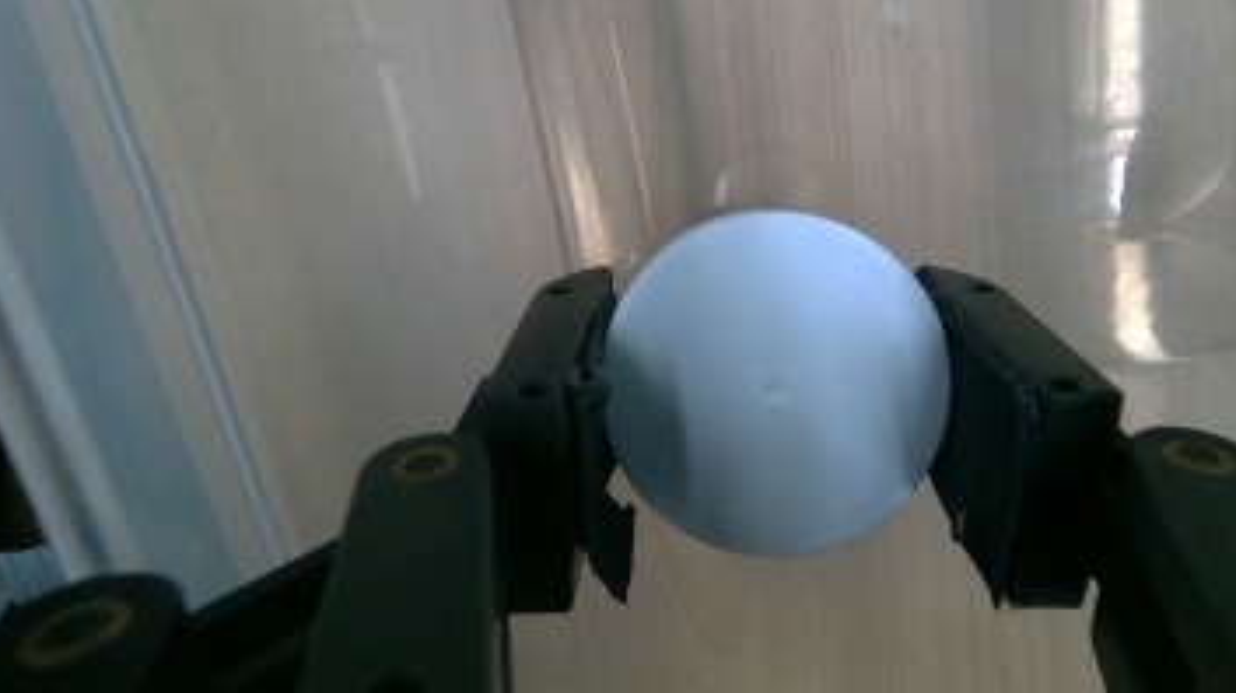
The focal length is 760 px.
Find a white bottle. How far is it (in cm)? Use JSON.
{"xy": [772, 418], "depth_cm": 8.1}
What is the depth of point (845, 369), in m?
0.080
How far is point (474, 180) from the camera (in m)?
0.146
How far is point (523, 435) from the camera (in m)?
0.070
